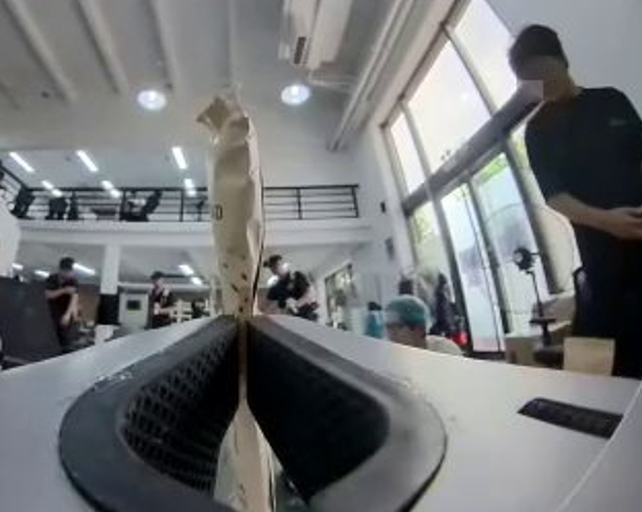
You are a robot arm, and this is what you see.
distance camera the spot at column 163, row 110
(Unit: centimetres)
Approximately 519.6 centimetres.
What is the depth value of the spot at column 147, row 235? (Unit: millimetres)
Maybe 5143 millimetres.
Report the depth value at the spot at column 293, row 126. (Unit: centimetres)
About 616.8 centimetres.
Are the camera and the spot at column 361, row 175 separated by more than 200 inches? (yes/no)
Yes.
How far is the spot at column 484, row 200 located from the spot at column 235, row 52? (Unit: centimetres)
I'd say 468.7 centimetres.
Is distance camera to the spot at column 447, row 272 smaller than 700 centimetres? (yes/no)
Yes.
